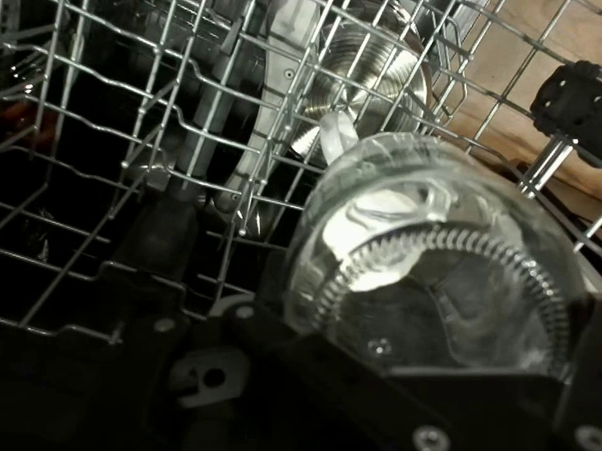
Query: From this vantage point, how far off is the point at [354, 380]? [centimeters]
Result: The depth is 8.5 centimeters.
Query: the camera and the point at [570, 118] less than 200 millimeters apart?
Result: Nope
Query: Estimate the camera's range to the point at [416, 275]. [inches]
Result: Estimated at 5.0 inches.
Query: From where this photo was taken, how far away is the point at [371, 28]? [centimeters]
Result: It's roughly 34.8 centimeters from the lens.
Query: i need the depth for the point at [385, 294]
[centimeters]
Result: Somewhere near 13.2 centimeters.
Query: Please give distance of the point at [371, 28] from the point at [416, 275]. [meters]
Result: Around 0.276 meters.
